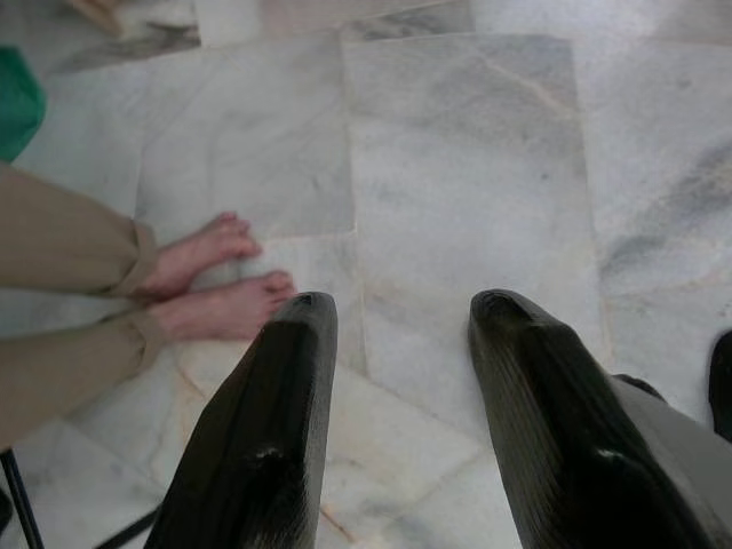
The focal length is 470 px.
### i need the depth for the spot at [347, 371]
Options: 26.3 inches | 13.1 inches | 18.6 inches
26.3 inches

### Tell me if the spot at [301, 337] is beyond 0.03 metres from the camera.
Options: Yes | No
Yes

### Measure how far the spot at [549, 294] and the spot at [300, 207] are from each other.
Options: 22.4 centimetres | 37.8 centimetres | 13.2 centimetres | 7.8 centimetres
37.8 centimetres

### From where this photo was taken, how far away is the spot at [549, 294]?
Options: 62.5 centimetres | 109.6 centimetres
62.5 centimetres

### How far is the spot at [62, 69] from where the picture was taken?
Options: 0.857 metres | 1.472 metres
0.857 metres

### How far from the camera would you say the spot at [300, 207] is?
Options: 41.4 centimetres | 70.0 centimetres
70.0 centimetres

